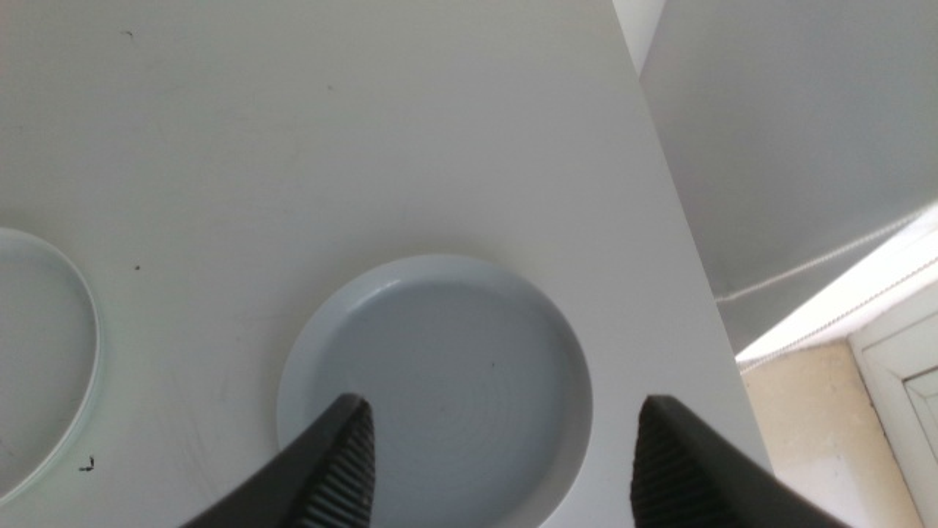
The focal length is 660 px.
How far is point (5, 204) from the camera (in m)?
0.48
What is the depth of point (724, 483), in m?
0.09
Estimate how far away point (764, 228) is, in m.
0.70
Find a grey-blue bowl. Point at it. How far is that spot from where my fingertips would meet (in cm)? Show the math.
Where the fingertips would meet: pixel (506, 439), depth ≈ 11.9 cm
Grey-blue bowl: pixel (437, 385), depth ≈ 41.5 cm
Ahead = object depth - fingertip depth = 41.5 - 11.9 = 29.6 cm
Right of the fingertips ≈ -2.6 cm
Down from the fingertips ≈ 4.5 cm
Distance = sqrt(ahead^2 + right^2 + down^2) = sqrt(29.6^2 + (-2.6)^2 + 4.5^2) = 30.1 cm
